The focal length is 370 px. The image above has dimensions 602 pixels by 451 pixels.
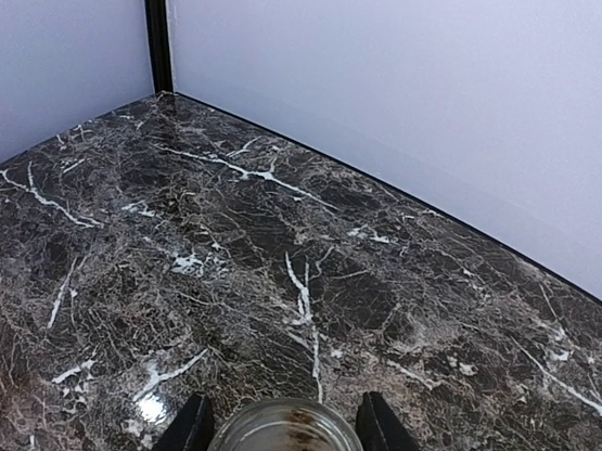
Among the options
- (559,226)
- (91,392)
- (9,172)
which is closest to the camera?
(91,392)

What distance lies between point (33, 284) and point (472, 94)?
19.27 inches

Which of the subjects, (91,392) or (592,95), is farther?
(592,95)

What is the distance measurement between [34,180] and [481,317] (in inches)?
22.13

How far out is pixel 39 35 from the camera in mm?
446

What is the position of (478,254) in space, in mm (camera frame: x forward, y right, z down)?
(368, 191, 31)

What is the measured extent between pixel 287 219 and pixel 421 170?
18.1cm

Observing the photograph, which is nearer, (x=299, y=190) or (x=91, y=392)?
(x=91, y=392)

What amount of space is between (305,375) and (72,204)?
0.332 metres

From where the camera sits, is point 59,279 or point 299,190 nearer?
point 59,279

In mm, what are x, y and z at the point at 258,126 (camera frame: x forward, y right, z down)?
(588, -68, -162)

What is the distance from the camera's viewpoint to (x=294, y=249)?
35.7cm

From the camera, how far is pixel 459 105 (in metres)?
0.370

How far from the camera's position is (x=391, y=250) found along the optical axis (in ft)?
1.196

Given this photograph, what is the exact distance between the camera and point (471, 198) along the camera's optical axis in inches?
16.30

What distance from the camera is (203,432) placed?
0.079m

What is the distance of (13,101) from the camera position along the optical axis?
46.4 cm

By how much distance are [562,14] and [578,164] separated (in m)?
0.151

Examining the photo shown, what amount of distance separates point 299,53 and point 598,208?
1.365 feet

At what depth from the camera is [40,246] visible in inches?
12.97

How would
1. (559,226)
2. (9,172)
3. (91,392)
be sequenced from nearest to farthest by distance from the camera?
(91,392)
(559,226)
(9,172)

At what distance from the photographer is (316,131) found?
0.519 metres

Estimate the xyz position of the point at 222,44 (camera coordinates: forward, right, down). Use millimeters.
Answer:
(549, -125, -295)
